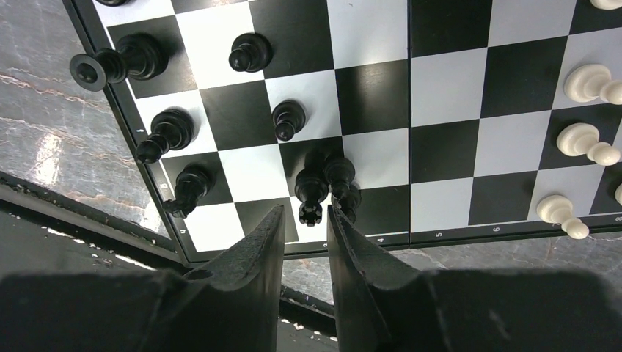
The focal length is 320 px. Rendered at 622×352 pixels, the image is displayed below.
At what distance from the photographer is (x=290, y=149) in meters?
0.16

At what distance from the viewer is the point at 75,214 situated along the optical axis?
0.696ft

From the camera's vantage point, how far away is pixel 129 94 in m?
0.15

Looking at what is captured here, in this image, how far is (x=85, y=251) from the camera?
0.22 meters

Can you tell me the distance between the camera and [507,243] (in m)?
0.20

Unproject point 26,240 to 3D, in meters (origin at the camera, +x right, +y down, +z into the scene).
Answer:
(-0.196, 0.044, 0.217)

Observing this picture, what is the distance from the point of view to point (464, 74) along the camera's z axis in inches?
5.42

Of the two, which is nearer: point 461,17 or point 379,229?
point 461,17

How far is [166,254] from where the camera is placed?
0.745ft

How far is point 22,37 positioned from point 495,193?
252 mm

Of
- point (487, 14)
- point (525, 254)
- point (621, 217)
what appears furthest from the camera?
point (525, 254)

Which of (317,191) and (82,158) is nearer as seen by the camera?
(317,191)

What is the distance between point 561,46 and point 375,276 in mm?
133

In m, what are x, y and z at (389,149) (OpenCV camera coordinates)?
(0.040, -0.013, 0.157)

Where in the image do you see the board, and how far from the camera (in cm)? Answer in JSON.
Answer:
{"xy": [447, 150], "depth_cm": 15.5}

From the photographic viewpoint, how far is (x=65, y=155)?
18.6 centimetres

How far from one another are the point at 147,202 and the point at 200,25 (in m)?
0.12

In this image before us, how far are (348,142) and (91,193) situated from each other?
165 mm
